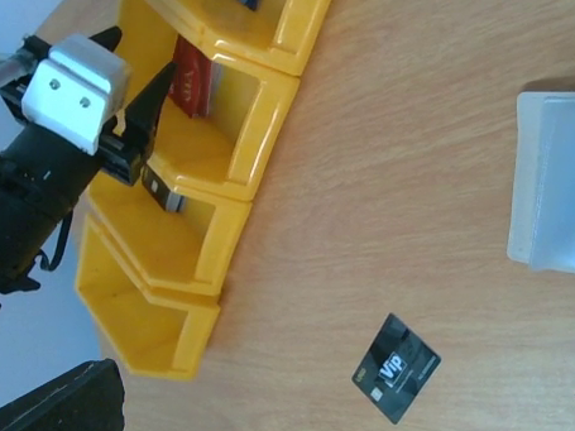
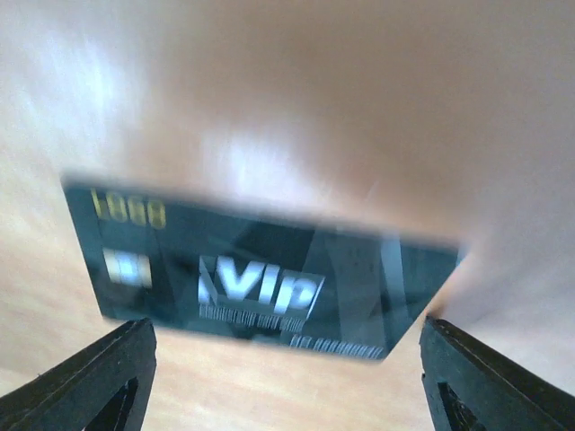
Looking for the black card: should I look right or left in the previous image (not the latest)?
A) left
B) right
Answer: B
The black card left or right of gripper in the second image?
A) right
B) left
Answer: B
